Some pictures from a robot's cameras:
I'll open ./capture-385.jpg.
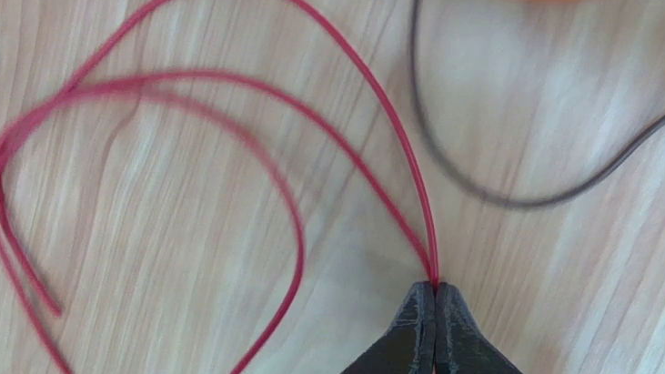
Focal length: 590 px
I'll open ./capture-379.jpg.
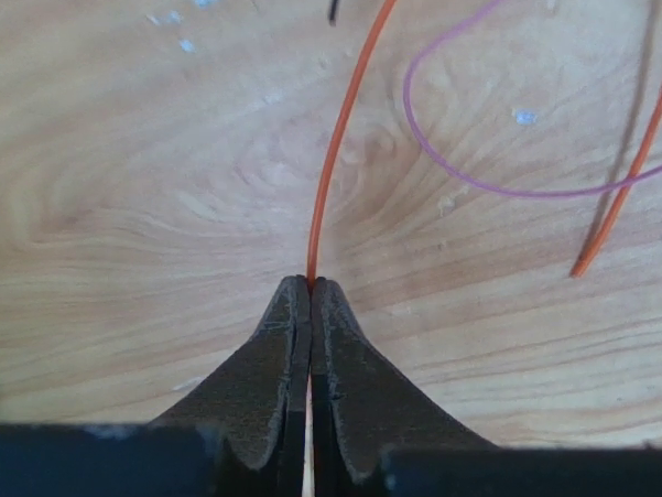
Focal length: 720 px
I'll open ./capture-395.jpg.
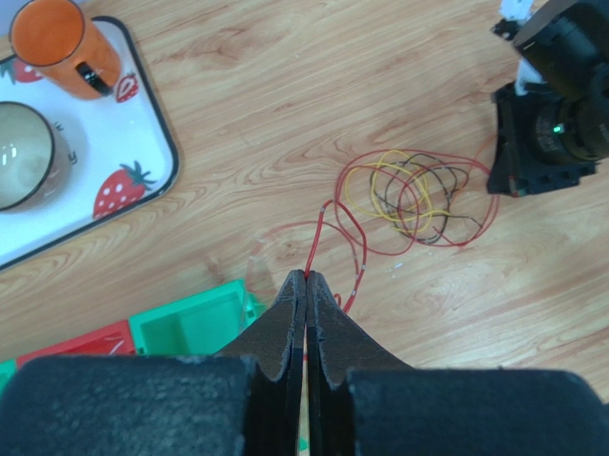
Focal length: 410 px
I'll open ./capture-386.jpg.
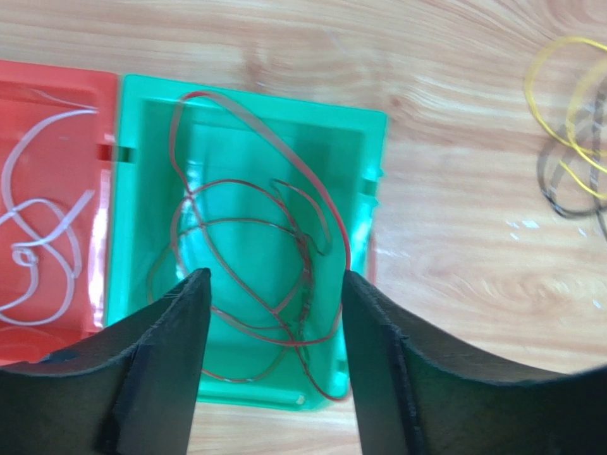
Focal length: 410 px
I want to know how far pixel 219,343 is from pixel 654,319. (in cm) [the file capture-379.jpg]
Approximately 11.0 cm
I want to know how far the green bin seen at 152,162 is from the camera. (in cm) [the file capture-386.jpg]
Approximately 20.4 cm
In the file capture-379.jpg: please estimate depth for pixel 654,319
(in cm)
Approximately 17.6 cm
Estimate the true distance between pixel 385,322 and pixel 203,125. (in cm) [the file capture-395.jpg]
Approximately 32.2 cm
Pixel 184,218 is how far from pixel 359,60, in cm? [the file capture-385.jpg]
Approximately 6.1 cm
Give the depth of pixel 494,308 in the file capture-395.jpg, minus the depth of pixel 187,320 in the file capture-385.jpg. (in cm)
27.5 cm
